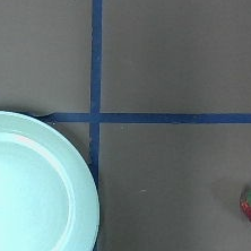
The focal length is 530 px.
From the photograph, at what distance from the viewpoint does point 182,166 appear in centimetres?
53.6

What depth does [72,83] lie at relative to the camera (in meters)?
0.52

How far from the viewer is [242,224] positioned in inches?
21.53

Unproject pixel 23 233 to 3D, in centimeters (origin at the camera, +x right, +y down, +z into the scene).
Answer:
(-10.2, 10.8, 51.7)

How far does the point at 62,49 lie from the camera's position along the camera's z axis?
0.52m

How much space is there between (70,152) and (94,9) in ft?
0.46

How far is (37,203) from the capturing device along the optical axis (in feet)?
1.70

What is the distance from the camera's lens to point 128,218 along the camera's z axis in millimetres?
534

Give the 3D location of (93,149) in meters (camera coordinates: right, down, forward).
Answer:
(-0.032, 0.024, 0.526)

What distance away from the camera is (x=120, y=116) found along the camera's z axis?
52.6 centimetres

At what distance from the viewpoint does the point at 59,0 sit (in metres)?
0.51

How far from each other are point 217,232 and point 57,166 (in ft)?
0.58

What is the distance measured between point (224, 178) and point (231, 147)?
31 millimetres

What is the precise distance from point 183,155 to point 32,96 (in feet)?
0.53

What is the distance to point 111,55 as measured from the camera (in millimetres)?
521

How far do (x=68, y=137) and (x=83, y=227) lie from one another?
9.0 centimetres

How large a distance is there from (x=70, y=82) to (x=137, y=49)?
0.07m

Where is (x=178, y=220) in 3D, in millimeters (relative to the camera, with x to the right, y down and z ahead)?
(53, 96, 539)
